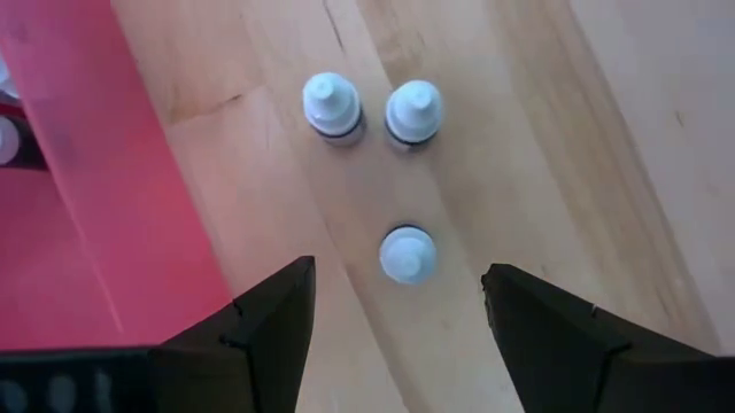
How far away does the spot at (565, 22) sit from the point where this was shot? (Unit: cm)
15 centimetres
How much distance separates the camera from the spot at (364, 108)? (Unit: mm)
150 millimetres
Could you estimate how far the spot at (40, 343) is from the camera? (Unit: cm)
15 centimetres
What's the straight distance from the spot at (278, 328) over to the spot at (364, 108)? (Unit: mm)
104 millimetres
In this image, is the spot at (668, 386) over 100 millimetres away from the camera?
No
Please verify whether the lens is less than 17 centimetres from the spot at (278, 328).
Yes
